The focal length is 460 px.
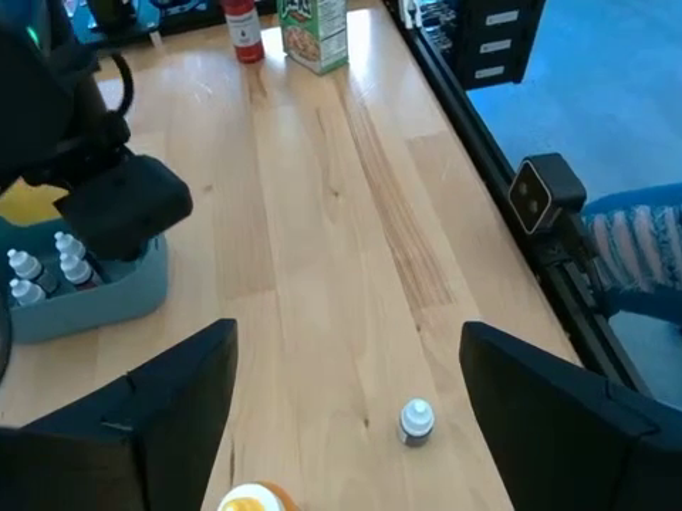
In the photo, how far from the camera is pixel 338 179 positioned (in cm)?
42.1

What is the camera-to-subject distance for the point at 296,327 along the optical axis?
13.17 inches

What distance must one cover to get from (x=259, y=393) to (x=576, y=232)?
24.0 centimetres

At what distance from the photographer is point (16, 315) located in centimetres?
29.5

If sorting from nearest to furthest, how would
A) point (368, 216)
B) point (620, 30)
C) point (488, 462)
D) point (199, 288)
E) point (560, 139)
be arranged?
1. point (488, 462)
2. point (199, 288)
3. point (368, 216)
4. point (560, 139)
5. point (620, 30)

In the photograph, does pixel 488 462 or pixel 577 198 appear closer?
pixel 488 462

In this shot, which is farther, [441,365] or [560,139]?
[560,139]

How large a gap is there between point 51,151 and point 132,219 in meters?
0.058

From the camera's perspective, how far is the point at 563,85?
181.8cm

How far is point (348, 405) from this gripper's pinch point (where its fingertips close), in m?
0.204

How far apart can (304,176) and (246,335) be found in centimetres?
16.5

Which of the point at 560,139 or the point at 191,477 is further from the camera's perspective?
the point at 560,139

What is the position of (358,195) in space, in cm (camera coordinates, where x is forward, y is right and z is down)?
(40.8, 1.5, -5.3)

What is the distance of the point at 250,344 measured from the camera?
328 millimetres

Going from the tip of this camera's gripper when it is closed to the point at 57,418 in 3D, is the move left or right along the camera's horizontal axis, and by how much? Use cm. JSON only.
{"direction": "left", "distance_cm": 3.9}

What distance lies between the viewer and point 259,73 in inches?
20.99

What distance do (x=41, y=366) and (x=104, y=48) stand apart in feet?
1.451

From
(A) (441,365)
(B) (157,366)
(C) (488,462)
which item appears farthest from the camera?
(A) (441,365)

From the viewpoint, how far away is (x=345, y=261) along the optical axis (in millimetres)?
366

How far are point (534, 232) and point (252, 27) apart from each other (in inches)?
15.10

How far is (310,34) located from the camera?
1.609 feet

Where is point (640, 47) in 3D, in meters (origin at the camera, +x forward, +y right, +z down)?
(1.936, 1.196, -0.837)

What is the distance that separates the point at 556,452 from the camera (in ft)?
0.242

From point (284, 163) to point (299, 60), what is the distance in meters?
0.170

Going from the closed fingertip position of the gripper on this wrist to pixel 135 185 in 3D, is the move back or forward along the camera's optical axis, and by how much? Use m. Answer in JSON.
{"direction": "forward", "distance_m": 0.132}

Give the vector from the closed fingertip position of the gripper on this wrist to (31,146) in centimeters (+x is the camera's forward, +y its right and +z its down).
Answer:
(6.5, -12.6, -6.4)

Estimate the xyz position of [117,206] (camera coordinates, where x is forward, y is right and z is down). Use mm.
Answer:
(233, -118, -26)
